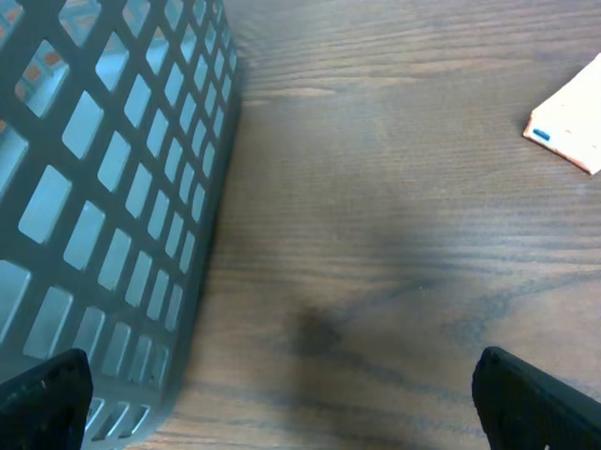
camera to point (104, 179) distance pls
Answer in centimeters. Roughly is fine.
16 centimeters
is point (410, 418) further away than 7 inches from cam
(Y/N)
Y
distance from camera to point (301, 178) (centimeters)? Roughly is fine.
32 centimeters
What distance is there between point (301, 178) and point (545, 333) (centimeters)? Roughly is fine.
19 centimeters
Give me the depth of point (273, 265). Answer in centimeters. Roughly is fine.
29 centimeters
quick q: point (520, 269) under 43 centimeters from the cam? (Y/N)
Y
